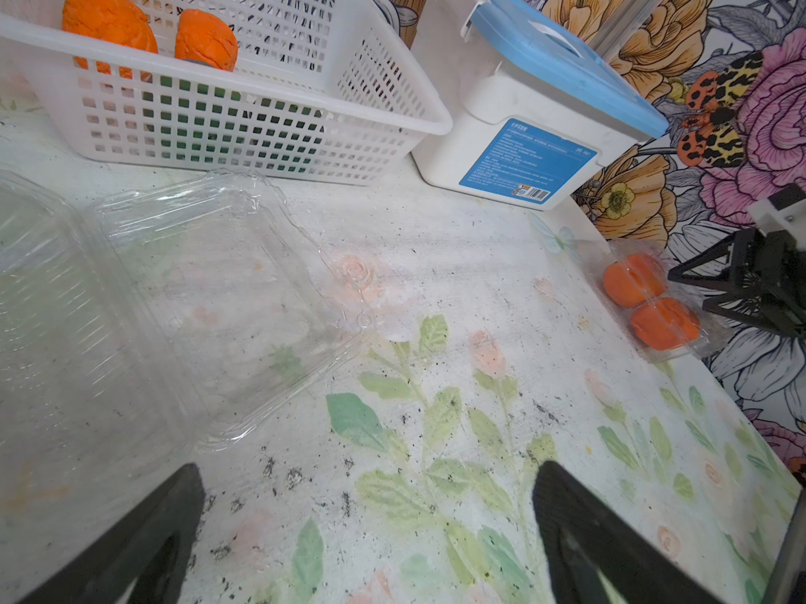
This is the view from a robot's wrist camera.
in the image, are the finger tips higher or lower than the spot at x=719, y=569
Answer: The finger tips are higher in the image.
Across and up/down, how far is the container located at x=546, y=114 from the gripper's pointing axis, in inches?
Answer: Move the gripper 7.9 in right and 3.3 in up.
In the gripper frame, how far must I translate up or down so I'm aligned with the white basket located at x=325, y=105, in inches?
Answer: It's 3.5 in up.
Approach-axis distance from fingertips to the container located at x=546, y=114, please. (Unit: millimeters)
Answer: Approx. 375 mm.
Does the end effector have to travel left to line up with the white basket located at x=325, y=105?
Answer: Yes.
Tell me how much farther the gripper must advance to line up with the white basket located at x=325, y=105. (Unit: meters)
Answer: About 0.230 m along the axis.
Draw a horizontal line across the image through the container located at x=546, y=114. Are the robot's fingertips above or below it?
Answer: The robot's fingertips appear below the container located at x=546, y=114 in the image.
